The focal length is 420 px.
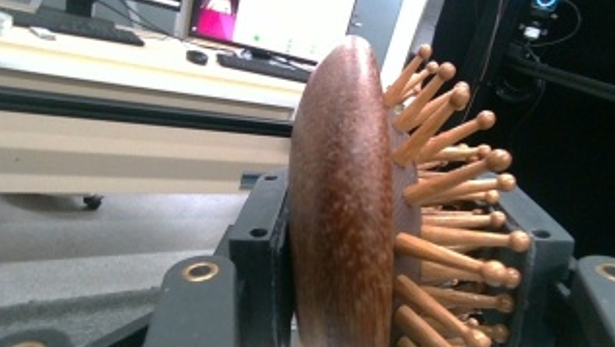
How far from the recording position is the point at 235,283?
73 millimetres

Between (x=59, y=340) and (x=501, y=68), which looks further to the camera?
(x=501, y=68)

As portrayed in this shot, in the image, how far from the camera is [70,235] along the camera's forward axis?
159.2 cm

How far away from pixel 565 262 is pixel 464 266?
2.0 cm

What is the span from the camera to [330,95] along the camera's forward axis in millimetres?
81

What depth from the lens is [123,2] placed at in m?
1.608

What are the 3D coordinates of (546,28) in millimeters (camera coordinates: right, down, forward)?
(740, -452, 1250)

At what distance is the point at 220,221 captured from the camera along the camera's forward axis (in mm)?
1922

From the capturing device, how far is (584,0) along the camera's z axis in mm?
1177

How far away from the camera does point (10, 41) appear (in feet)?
3.441

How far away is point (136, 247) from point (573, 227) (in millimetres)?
1504

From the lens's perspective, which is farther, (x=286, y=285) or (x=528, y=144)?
(x=528, y=144)

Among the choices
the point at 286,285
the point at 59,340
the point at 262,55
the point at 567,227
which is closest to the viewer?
the point at 59,340

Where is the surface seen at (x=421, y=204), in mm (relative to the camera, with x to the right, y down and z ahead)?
(26, 7, 93)

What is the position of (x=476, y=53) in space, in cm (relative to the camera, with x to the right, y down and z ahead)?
(53.1, -37.8, 128.4)

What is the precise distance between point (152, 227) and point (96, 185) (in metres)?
0.487

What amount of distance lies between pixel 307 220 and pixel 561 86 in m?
1.412

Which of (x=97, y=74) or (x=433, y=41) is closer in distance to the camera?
(x=97, y=74)

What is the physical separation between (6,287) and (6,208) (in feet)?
1.492

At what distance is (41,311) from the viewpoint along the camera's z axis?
126.1 cm

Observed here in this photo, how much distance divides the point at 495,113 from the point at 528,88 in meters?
0.130

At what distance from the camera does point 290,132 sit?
1120 mm

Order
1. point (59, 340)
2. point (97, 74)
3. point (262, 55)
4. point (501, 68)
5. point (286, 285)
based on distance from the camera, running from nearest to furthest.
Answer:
point (59, 340)
point (286, 285)
point (97, 74)
point (501, 68)
point (262, 55)
